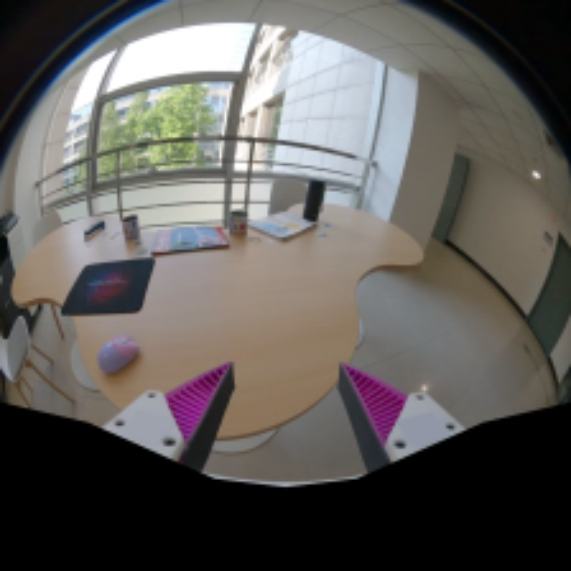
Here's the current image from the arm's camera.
Where in the image can you see the black rectangular mouse mat? It may not be in the frame, in which case answer 'not visible'.
=> (x=108, y=284)
Distance of the surface at (x=462, y=212) from the lens in centimeters?
=> 344.6 centimeters
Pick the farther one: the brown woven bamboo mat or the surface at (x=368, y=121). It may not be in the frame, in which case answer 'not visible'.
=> not visible
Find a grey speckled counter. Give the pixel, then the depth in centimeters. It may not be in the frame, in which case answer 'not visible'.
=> not visible
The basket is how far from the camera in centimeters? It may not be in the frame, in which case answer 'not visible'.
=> not visible
From the camera's point of view, is the surface at (x=319, y=253) or the surface at (x=121, y=355) farther away?
=> the surface at (x=319, y=253)
